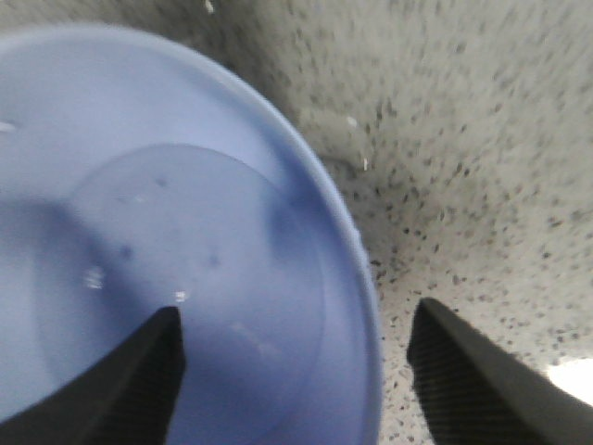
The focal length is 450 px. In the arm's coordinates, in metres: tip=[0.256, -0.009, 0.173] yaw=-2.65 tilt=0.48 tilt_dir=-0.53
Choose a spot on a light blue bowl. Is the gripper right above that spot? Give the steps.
Light blue bowl: at (159, 187)
Going straight down, the gripper lands at: (328, 313)
Gap right in the picture ≈ -0.061 m
Gap up in the picture ≈ 0.045 m
Picture right, in the arm's axes = (cos(yaw), sin(yaw)) = (cos(-2.65), sin(-2.65)) = (-0.882, -0.472)
Picture up, in the arm's axes = (-sin(yaw), cos(yaw)) = (0.472, -0.882)
Move = gap right × picture right + gap up × picture up = -0.061 × (-0.882, -0.472) + 0.045 × (0.472, -0.882) = (0.075, -0.011) m
Target = tip + move = (0.256, -0.009) + (0.075, -0.011) = (0.331, -0.020) m
Length of the move = √(0.075² + (-0.011)²) = 0.076 m
Lined up (within 0.02 m)? 0.076 ≥ 0.02, so no
